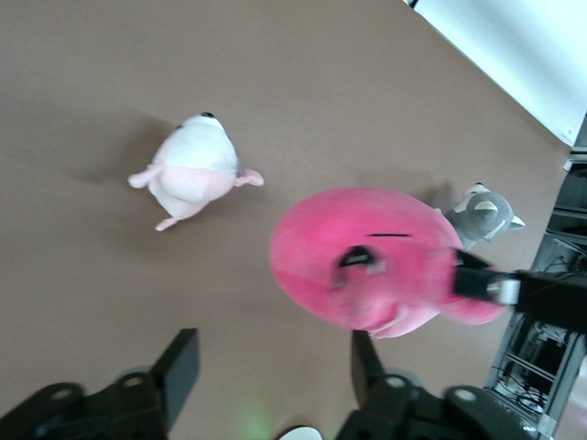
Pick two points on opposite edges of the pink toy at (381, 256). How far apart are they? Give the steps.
Real span ~ 16.9 cm
Opposite edges: (371, 188), (394, 335)
Span in pixels = sqrt((394 - 371)**2 + (335 - 188)**2) = 149 px
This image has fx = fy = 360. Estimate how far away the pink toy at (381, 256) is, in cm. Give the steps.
Depth = focal length * real span / span in pixels = 360 * 16.9 / 149 = 40.8 cm
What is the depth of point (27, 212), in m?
0.487
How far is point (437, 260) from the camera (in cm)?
35.6
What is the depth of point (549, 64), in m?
0.924
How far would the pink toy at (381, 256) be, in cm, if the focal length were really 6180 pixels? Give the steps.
Depth = focal length * real span / span in pixels = 6180 * 16.9 / 149 = 701.0 cm
